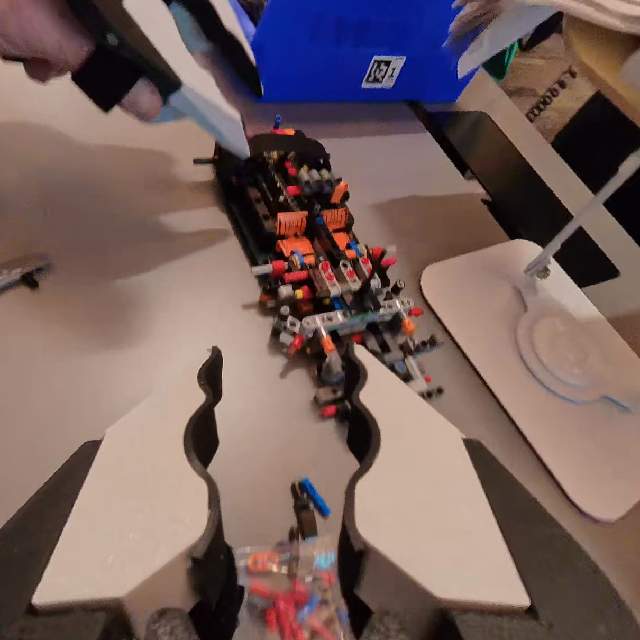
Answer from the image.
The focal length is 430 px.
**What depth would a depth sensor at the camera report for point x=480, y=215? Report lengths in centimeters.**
45.0 centimeters

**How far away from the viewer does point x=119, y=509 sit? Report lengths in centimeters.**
6.8 centimeters

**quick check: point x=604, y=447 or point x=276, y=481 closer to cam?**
Point x=276, y=481

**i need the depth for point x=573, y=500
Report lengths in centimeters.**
28.5 centimeters

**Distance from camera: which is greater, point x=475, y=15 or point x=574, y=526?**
Point x=475, y=15

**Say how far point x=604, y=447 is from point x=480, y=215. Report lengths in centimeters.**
23.7 centimeters

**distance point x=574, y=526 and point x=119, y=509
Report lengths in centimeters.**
31.0 centimeters

